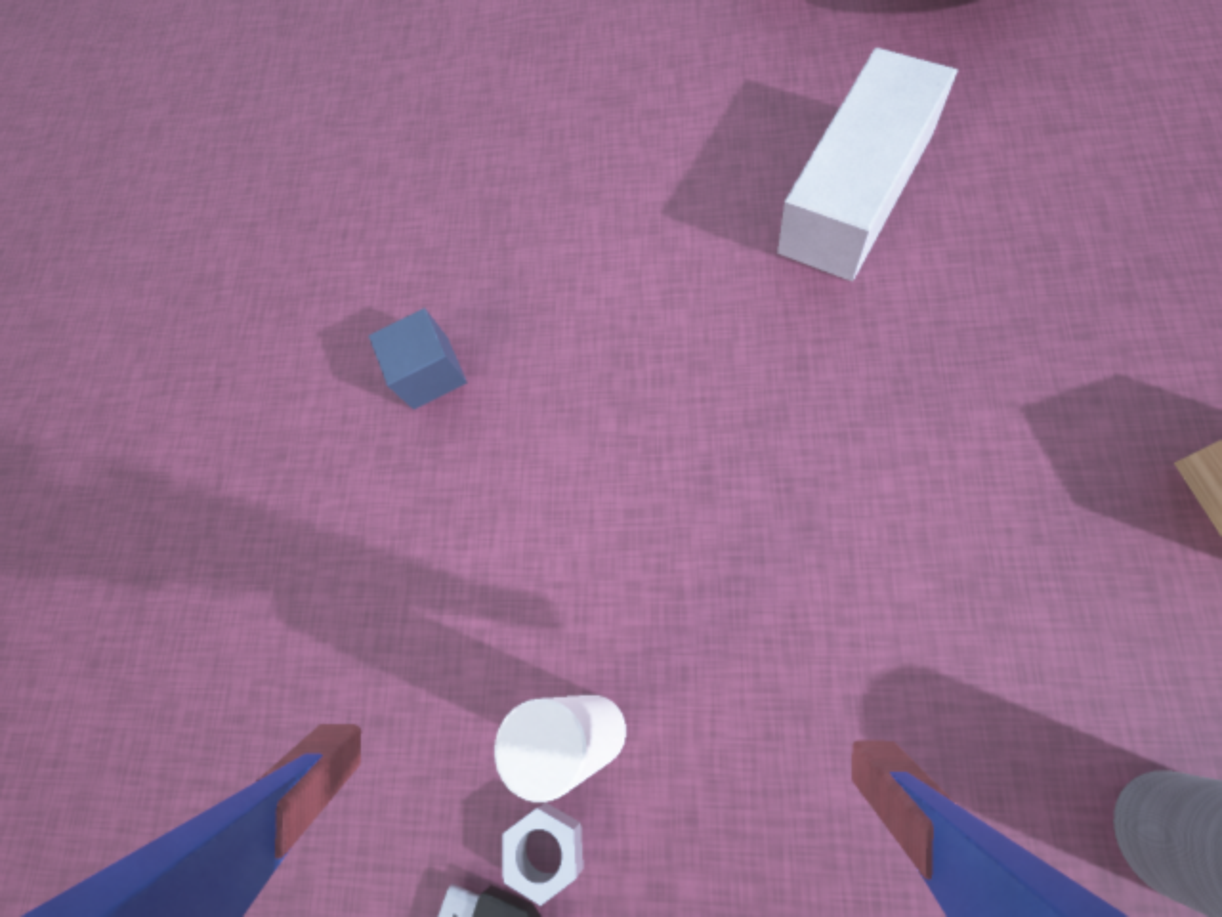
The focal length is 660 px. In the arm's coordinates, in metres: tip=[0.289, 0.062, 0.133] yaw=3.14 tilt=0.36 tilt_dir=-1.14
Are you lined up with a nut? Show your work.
Nut: at (522, 864)
Where the gripper would land: (640, 732)
Error right in the picture ≈ -0.031 m
Error up in the picture ≈ -0.033 m
Picture right, in the arm's axes = (cos(yaw), sin(yaw)) = (cos(3.14), sin(3.14)) = (-1.000, 0.002)
Picture up, in the arm's axes = (-sin(yaw), cos(yaw)) = (-0.002, -1.000)
Move = error right × picture right + error up × picture up = -0.031 × (-1.000, 0.002) + (-0.033) × (-0.002, -1.000) = (0.031, 0.033) m
Goal = tip + move = (0.289, 0.062) + (0.031, 0.033) = (0.320, 0.095) m
Length of the move = √(0.031² + 0.033²) = 0.045 m
Lined up (within 0.02 m)? 0.045 ≥ 0.02, so no
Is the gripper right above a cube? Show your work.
Cube: at (417, 360)
Where the gripper would land: (640, 732)
Error right in the picture ≈ -0.072 m
Error up in the picture ≈ 0.111 m
Picture right, in the arm's axes = (cos(yaw), sin(yaw)) = (cos(3.14), sin(3.14)) = (-1.000, 0.002)
Picture up, in the arm's axes = (-sin(yaw), cos(yaw)) = (-0.002, -1.000)
Move = error right × picture right + error up × picture up = -0.072 × (-1.000, 0.002) + 0.111 × (-0.002, -1.000) = (0.072, -0.111) m
Goal = tip + move = (0.289, 0.062) + (0.072, -0.111) = (0.361, -0.049) m
Length of the move = √(0.072² + (-0.111)²) = 0.132 m
Lined up (within 0.02 m)? 0.132 ≥ 0.02, so no
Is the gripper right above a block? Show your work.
Block: at (863, 163)
Where the gripper would land: (640, 732)
Error right in the picture ≈ 0.071 m
Error up in the picture ≈ 0.168 m
Picture right, in the arm's axes = (cos(yaw), sin(yaw)) = (cos(3.14), sin(3.14)) = (-1.000, 0.002)
Picture up, in the arm's axes = (-sin(yaw), cos(yaw)) = (-0.002, -1.000)
Move = error right × picture right + error up × picture up = 0.071 × (-1.000, 0.002) + 0.168 × (-0.002, -1.000) = (-0.071, -0.168) m
Goal = tip + move = (0.289, 0.062) + (-0.071, -0.168) = (0.218, -0.106) m
Length of the move = √((-0.071)² + (-0.168)²) = 0.182 m
Lined up (within 0.02 m)? 0.182 ≥ 0.02, so no
